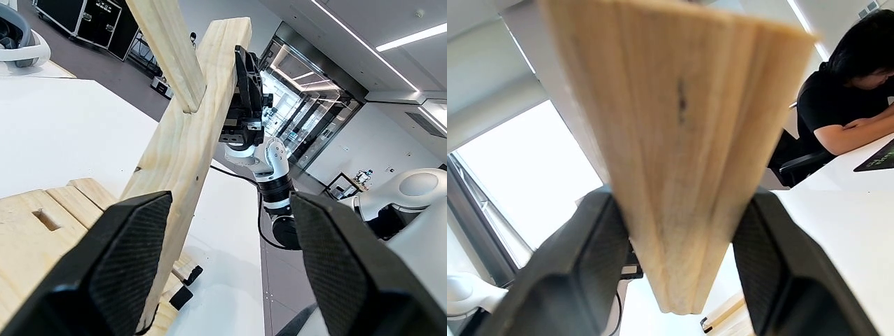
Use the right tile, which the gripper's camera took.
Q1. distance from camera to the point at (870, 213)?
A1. 42.6 cm.

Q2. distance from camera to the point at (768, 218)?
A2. 6.4 cm.

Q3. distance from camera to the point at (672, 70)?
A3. 4.7 cm.

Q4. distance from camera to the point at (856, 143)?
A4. 80.9 cm.

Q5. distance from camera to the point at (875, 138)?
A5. 77.8 cm.

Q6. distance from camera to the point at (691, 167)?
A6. 6.1 cm.

